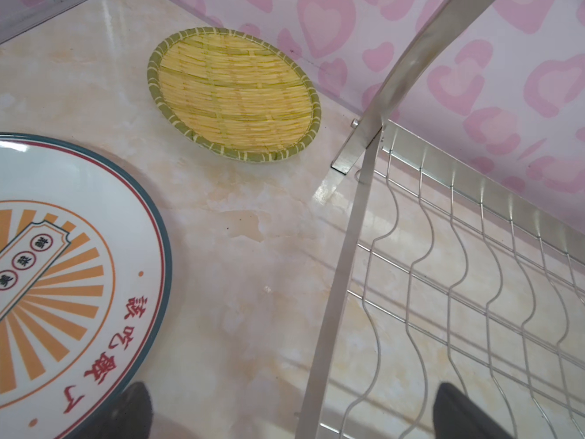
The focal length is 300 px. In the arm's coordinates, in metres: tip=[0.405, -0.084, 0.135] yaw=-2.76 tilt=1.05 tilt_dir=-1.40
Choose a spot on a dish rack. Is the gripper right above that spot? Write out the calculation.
Dish rack: at (480, 298)
Where the gripper would land: (221, 414)
Gap right in the picture ≈ 0.256 m
Gap up in the picture ≈ 0.096 m
Picture right, in the arm's axes = (cos(yaw), sin(yaw)) = (cos(-2.76), sin(-2.76)) = (-0.928, -0.372)
Picture up, in the arm's axes = (-sin(yaw), cos(yaw)) = (0.372, -0.928)
Move = gap right × picture right + gap up × picture up = 0.256 × (-0.928, -0.372) + 0.096 × (0.372, -0.928) = (-0.202, -0.184) m
Target = tip + move = (0.405, -0.084) + (-0.202, -0.184) = (0.203, -0.268) m
Length of the move = √((-0.202)² + (-0.184)²) = 0.273 m
Lined up (within 0.02 m)? 0.273 ≥ 0.02, so no
